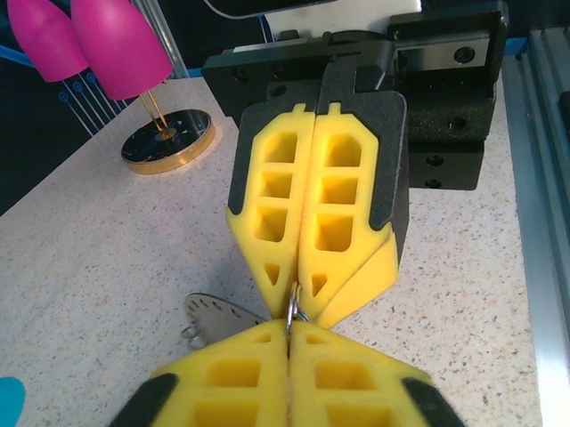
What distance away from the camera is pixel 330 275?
0.307 feet

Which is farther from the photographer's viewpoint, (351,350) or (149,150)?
(149,150)

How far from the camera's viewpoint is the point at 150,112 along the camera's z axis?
0.545 metres

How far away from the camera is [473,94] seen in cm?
11.5

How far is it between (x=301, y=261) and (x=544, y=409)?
0.229 metres

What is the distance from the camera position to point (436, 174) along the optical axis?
0.140m

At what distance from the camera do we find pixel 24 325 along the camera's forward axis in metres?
0.370

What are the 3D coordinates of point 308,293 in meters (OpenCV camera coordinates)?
(0.006, 0.022, 0.095)

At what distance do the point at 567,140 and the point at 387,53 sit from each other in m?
0.379

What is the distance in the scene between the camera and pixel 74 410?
28.9 cm

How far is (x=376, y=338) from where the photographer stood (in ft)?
0.893

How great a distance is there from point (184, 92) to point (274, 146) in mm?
687

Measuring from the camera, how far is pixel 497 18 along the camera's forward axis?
0.330 ft

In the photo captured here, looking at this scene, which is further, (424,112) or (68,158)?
(68,158)

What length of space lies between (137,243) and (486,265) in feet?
1.227

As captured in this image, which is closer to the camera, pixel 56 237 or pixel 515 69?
pixel 56 237

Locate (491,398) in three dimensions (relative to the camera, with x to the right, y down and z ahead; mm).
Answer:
(136, 123, 226)

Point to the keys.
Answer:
[219, 316]
